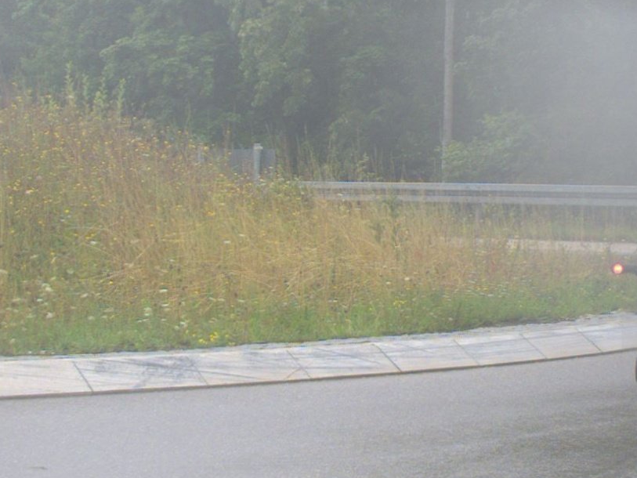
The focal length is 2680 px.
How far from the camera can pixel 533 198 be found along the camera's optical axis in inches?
438

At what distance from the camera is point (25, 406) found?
51.3 feet

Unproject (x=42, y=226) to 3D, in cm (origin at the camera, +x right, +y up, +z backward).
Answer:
(-161, 7, -1571)

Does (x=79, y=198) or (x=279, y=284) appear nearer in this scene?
(x=79, y=198)

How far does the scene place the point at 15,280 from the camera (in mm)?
15627

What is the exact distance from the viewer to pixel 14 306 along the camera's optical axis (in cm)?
1562

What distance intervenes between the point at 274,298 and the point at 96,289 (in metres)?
2.43

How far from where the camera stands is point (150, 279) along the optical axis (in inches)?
621

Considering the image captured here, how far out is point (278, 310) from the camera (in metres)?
17.8

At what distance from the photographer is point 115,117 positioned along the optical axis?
51.5ft

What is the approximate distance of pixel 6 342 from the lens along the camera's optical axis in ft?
51.2

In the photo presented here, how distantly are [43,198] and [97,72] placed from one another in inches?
31.5

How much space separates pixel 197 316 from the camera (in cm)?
1577

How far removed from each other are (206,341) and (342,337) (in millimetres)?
1066

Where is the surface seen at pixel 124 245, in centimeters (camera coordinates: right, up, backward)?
(-113, -4, -1565)

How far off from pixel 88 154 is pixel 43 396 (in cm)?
143

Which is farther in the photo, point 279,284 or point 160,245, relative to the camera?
point 279,284

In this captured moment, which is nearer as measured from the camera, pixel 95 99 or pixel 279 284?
pixel 95 99

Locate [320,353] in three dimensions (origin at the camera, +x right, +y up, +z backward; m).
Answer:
(0.01, -0.65, -15.38)

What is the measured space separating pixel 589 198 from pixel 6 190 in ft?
17.9

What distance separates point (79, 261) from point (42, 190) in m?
0.47
